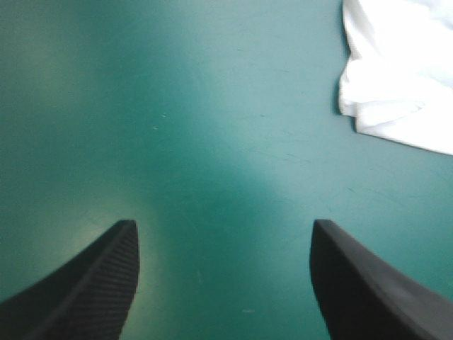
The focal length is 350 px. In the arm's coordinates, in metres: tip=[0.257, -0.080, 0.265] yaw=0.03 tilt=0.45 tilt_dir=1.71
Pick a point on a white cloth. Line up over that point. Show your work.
White cloth: pixel (397, 79)
Going straight down, the gripper lands at: (237, 206)
Gap right in the picture ≈ 0.141 m
Gap up in the picture ≈ 0.106 m
Picture right, in the arm's axes = (cos(yaw), sin(yaw)) = (cos(0.03), sin(0.03)) = (1.000, 0.030)
Picture up, in the arm's axes = (-sin(yaw), cos(yaw)) = (-0.030, 1.000)
Move = gap right × picture right + gap up × picture up = 0.141 × (1.000, 0.030) + 0.106 × (-0.030, 1.000) = (0.138, 0.110) m
New position = tip + move = (0.257, -0.080) + (0.138, 0.110) = (0.395, 0.030) m
Length of the move = √(0.138² + 0.110²) = 0.176 m
Lined up already (within 0.02 m)? 0.176 ≥ 0.02, so no
